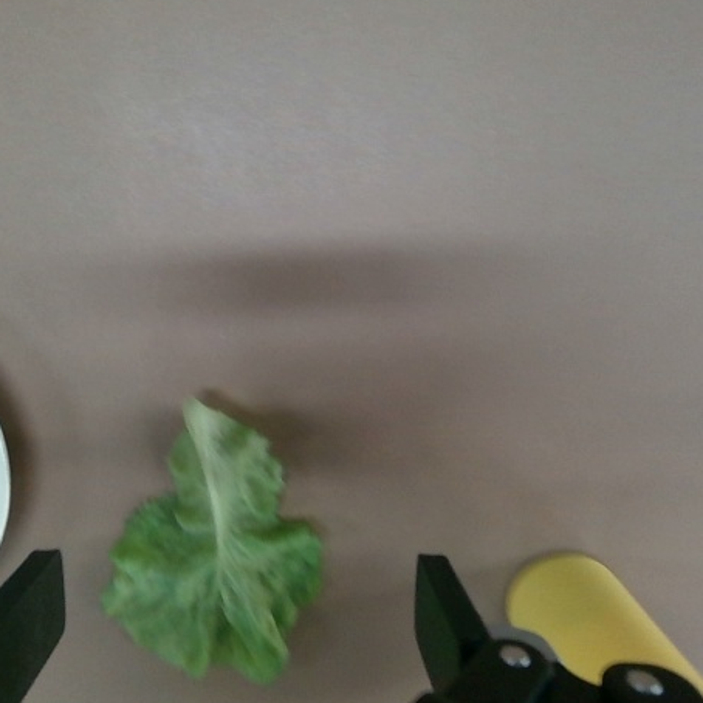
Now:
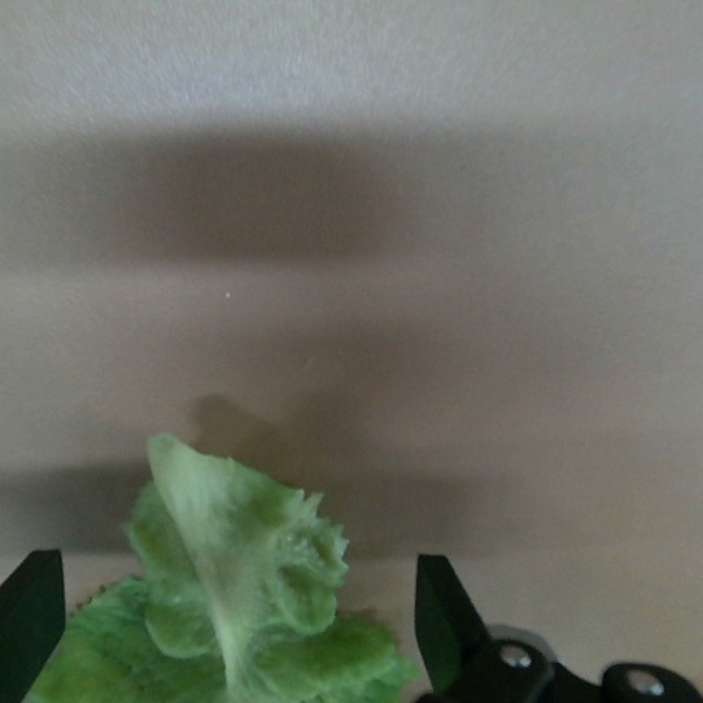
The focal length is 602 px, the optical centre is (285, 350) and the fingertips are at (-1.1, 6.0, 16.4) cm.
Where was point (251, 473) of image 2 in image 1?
[233, 421]
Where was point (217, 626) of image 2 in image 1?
[213, 508]
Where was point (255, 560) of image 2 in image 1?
[233, 469]
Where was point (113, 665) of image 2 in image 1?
[154, 544]
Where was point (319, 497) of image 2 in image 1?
[268, 443]
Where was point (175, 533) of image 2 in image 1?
[193, 457]
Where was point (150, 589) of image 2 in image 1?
[177, 497]
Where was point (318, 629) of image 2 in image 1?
[267, 516]
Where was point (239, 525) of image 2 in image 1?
[224, 447]
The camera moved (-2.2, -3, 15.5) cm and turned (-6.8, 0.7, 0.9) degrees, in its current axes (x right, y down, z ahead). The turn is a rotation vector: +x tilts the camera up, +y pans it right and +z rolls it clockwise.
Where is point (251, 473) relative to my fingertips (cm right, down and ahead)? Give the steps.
Match in image 1: (233, 421)
Lens distortion: small
Corrected for the turn = (233, 421) rotated by (6.8, -0.7, -0.9) degrees = (227, 350)
Disparity in y = 350 - 473 = -123 px
Pixels from centre = 350 - 350 = 0 px
Depth = (focal length * move down - pixels from centre * move ahead) / disparity = (602 * (-3) - 0 * 15.5) / (-123) = (-1806 - 0) / (-123) = -1806 / (-123) = 14.7 cm
Right of the camera = (x - centre x) * depth / focal length = (251 - 285) * 14.7 / 602 = -0.8 cm
Down from the camera = (y - centre y) * depth / focal length = (473 - 350) * 14.7 / 602 = 3.0 cm
From the fingertips = (right, down, depth) - fingertips = (-0.8, 3.0, 14.7) - (-1.1, 6.0, 16.4) = (0.3, -3.0, -1.7) cm
Is that point where the fingertips would close? no
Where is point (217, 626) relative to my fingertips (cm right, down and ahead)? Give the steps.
Match in image 1: (213, 508)
Lens distortion: small
Corrected for the turn = (213, 508) rotated by (6.8, -0.7, -0.9) degrees = (209, 435)
Disparity in y = 435 - 626 = -191 px
Pixels from centre = 435 - 350 = 85 px
Depth = (focal length * move down - pixels from centre * move ahead) / disparity = (602 * (-3) - 85 * 15.5) / (-191) = (-1806 - 1317.5) / (-191) = -3123.5 / (-191) = 16.4 cm
Right of the camera = (x - centre x) * depth / focal length = (217 - 285) * 16.4 / 602 = -1.9 cm
Down from the camera = (y - centre y) * depth / focal length = (626 - 350) * 16.4 / 602 = 7.5 cm
From the fingertips = (right, down, depth) - fingertips = (-1.9, 7.5, 16.4) - (-1.1, 6.0, 16.4) = (-0.8, 1.5, 0.0) cm
Is that point where the fingertips would close? maybe
